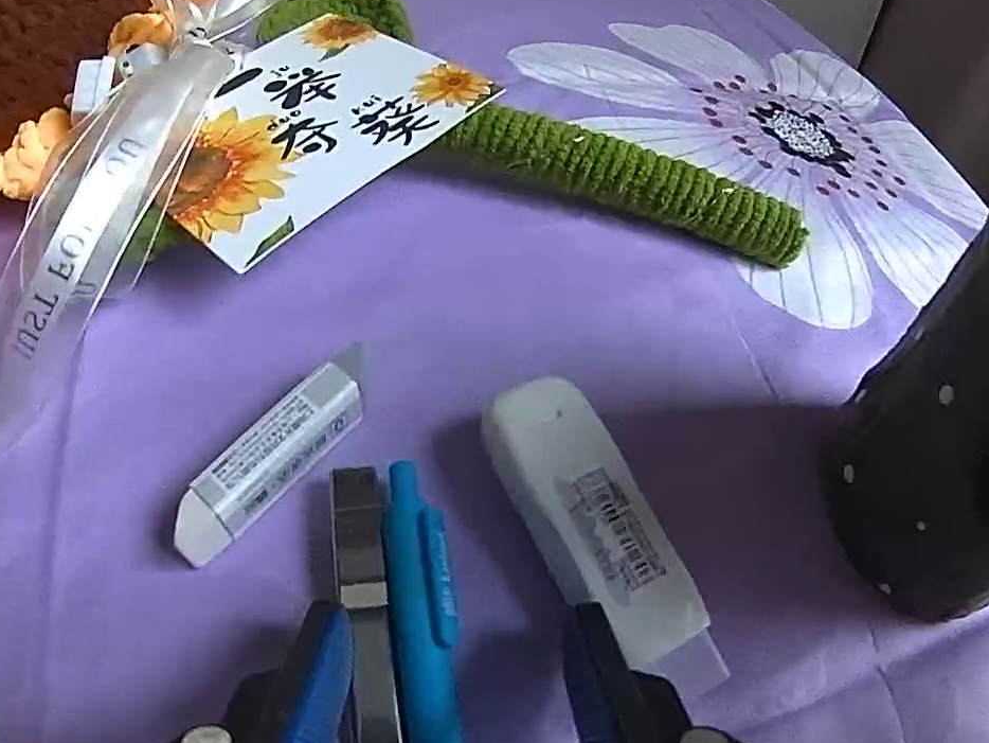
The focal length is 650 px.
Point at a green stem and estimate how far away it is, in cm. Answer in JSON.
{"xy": [635, 173], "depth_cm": 18.5}
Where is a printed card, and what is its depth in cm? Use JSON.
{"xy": [339, 125], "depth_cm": 17.8}
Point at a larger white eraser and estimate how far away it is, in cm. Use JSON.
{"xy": [598, 528], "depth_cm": 13.1}
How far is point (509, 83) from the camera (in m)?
0.245
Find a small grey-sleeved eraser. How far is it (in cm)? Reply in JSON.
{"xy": [270, 464], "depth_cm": 13.6}
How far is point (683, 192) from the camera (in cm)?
18.4
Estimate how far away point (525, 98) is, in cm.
23.9
